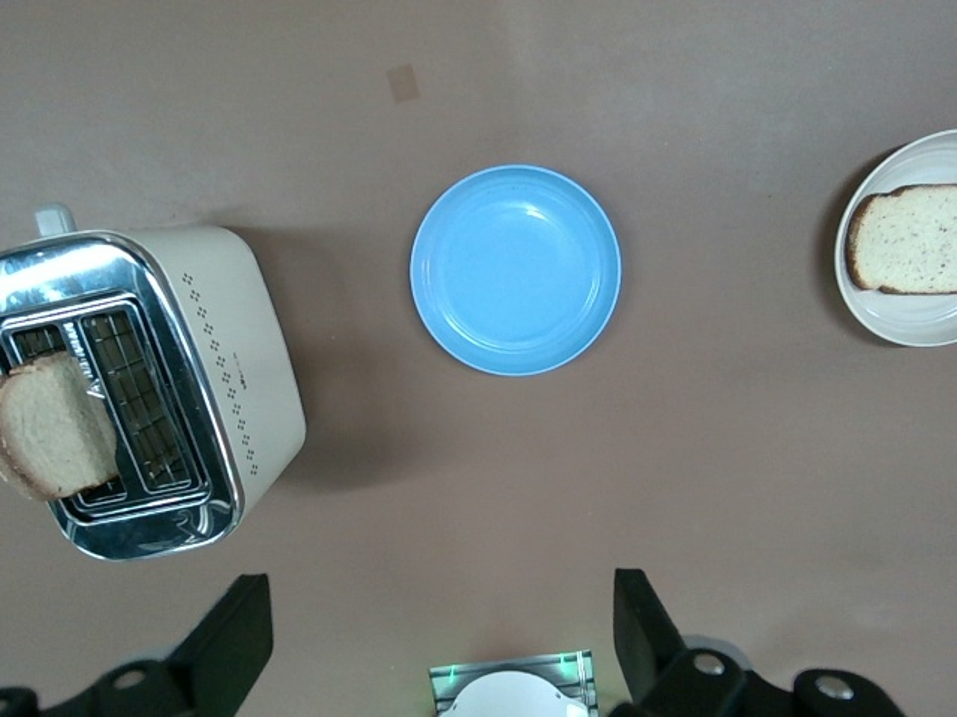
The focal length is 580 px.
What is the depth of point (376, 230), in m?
0.559
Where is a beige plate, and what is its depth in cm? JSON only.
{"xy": [884, 317], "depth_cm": 56.4}
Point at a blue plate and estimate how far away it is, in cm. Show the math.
Position in the image: (513, 268)
Endpoints: (410, 270), (621, 270)
Size in pixels = 621 - 410 = 211 px
Actual size ≈ 19.9 cm
Distance = focal length · actual size / size in pixels = 580 · 19.9 / 211 = 54.7 cm
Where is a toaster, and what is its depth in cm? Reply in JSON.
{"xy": [239, 359], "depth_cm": 47.4}
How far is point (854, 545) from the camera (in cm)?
64.0
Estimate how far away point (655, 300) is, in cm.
57.3
